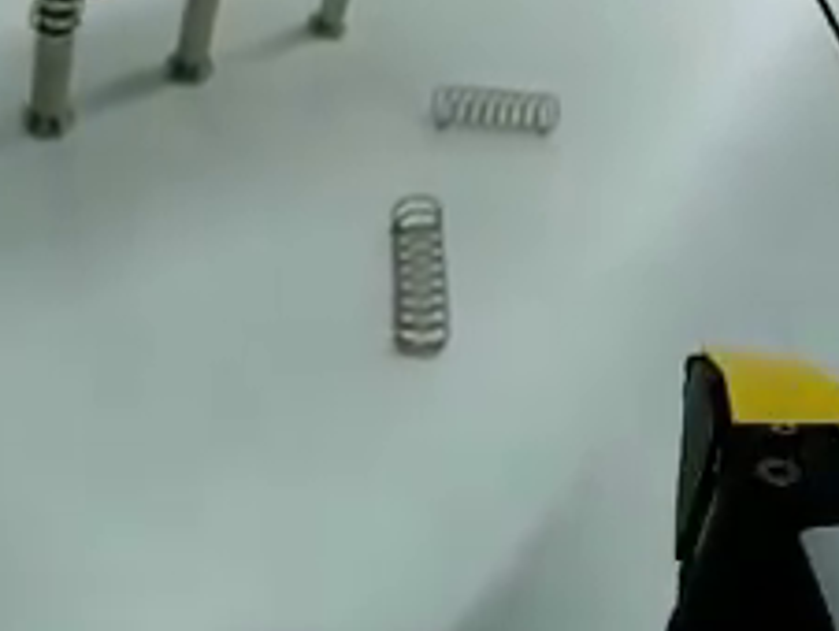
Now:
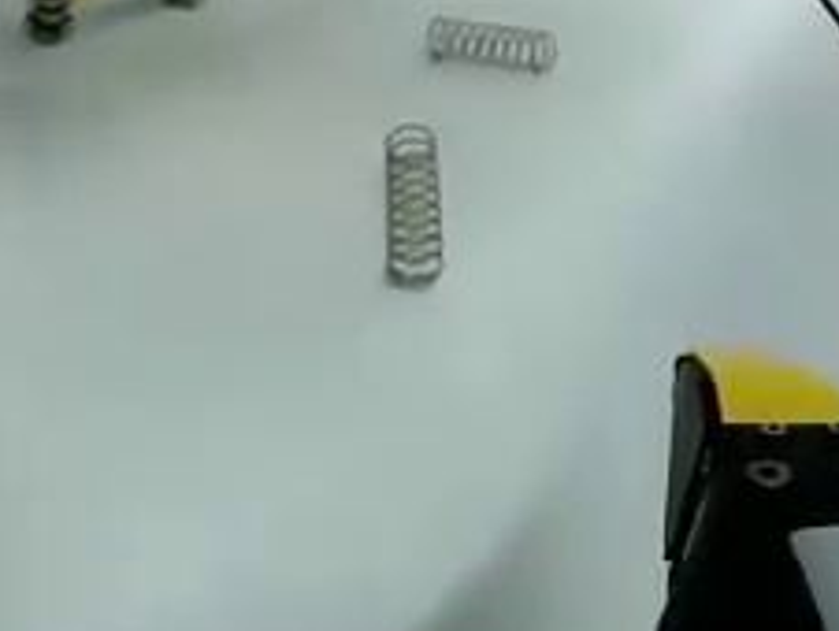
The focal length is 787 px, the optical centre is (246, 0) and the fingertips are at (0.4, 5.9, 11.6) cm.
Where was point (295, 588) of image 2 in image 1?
out of view
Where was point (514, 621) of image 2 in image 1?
out of view
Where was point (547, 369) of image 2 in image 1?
[549, 425]
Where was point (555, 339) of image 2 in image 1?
[557, 397]
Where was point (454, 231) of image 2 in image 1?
[458, 298]
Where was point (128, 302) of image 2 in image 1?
[135, 378]
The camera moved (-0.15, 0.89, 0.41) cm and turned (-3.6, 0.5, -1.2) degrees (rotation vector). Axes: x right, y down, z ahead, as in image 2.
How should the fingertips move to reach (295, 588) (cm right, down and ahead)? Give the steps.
In image 1: out of view, so can't triangulate
Estimated depth ≈ 12.4 cm
Right of the camera ≈ 1.0 cm
Down from the camera ≈ 11.6 cm
From the fingertips = (right, down, depth) − fingertips = (1.0, 11.6, 12.4) − (0.4, 5.9, 11.6) = (0.6, 5.7, 0.8) cm
Is that point where the fingertips would close? no
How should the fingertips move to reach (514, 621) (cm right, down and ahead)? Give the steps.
In image 1: out of view, so can't triangulate
Estimated depth ≈ 12.1 cm
Right of the camera ≈ 5.7 cm
Down from the camera ≈ 13.2 cm
From the fingertips = (right, down, depth) − fingertips = (5.7, 13.2, 12.1) − (0.4, 5.9, 11.6) = (5.3, 7.3, 0.5) cm
Is that point where the fingertips would close? no
